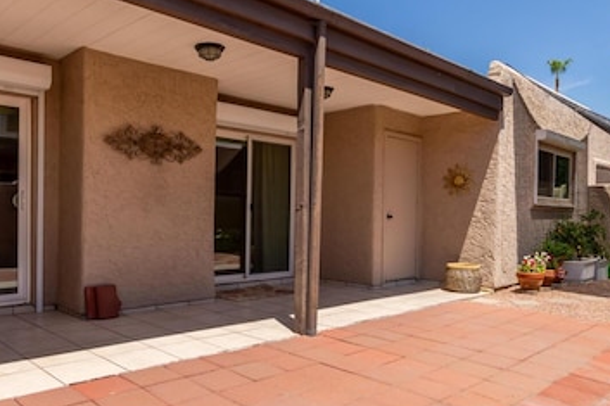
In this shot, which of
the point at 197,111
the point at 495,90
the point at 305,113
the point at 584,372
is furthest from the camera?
the point at 495,90

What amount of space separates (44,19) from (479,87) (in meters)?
5.53

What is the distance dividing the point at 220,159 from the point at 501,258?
14.5 ft

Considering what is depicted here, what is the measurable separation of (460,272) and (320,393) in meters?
4.65

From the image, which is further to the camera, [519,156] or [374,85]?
[519,156]

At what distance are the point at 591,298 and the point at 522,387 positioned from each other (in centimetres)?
461

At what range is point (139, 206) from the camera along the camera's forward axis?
547 centimetres

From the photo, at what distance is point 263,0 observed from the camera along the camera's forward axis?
171 inches

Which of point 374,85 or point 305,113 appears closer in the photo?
point 305,113

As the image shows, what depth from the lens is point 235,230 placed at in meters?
7.34

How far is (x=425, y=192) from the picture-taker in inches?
330

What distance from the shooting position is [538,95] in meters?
8.58

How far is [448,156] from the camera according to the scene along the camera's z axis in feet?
26.7

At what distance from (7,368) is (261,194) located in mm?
4605

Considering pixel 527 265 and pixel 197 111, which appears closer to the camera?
pixel 197 111

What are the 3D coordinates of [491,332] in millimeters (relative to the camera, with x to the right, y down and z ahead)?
(1860, 1305, 5163)

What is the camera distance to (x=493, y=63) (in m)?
7.92

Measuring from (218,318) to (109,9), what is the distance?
3134 millimetres

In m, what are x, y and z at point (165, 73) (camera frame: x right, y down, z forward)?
(-1.61, -1.48, 5.68)

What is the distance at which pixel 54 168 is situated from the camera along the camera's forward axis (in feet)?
17.5

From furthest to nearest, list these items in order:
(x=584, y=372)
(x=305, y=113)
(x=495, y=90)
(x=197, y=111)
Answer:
1. (x=495, y=90)
2. (x=197, y=111)
3. (x=305, y=113)
4. (x=584, y=372)

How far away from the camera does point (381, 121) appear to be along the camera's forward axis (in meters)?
7.68

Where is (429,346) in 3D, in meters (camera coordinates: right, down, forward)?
(1.10, 1.28, 4.55)
